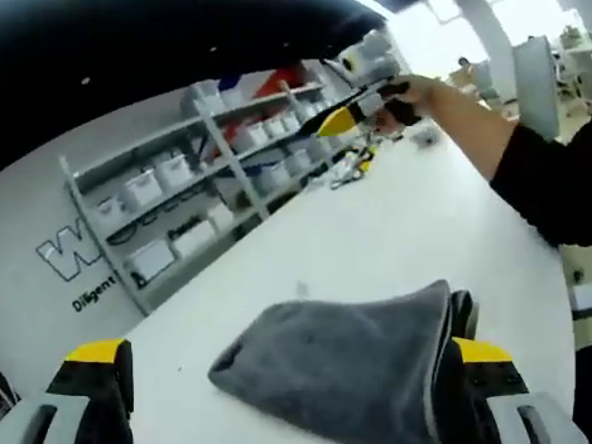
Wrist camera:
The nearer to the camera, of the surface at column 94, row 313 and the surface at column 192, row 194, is the surface at column 94, row 313.
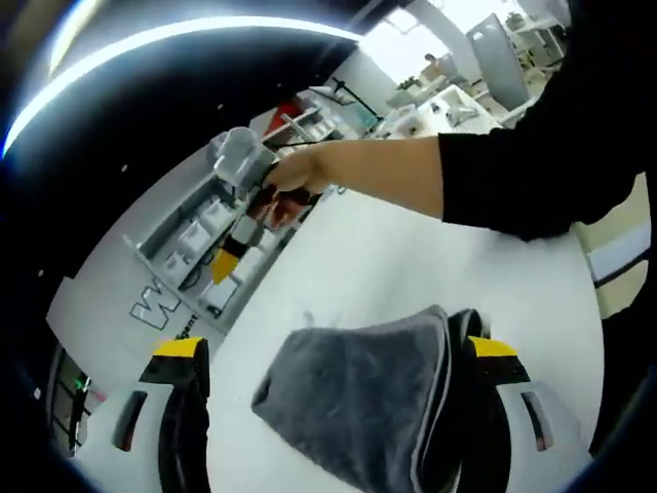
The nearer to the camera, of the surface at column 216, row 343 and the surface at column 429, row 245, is the surface at column 429, row 245.
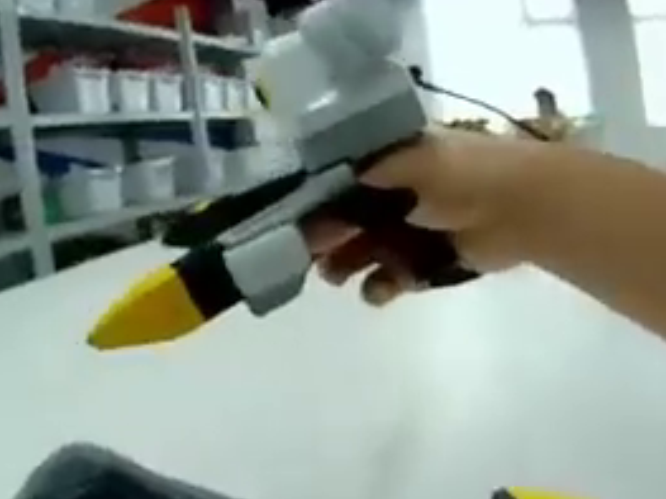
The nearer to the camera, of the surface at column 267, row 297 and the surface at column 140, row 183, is the surface at column 267, row 297.
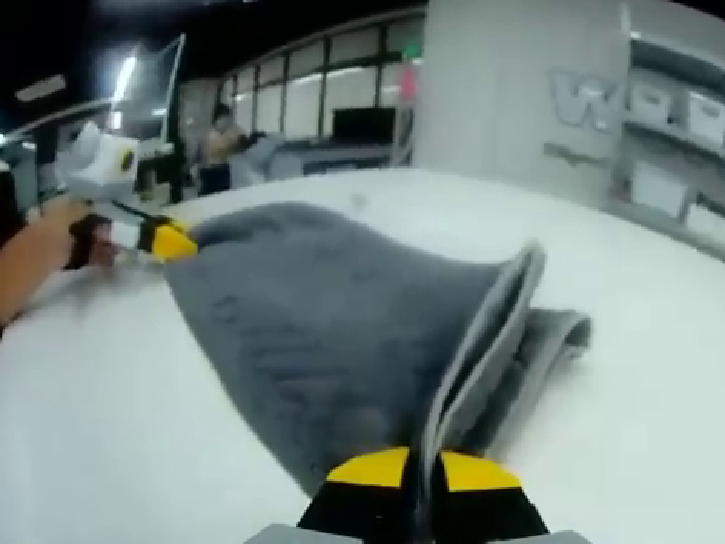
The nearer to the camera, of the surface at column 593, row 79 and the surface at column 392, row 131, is the surface at column 593, row 79.
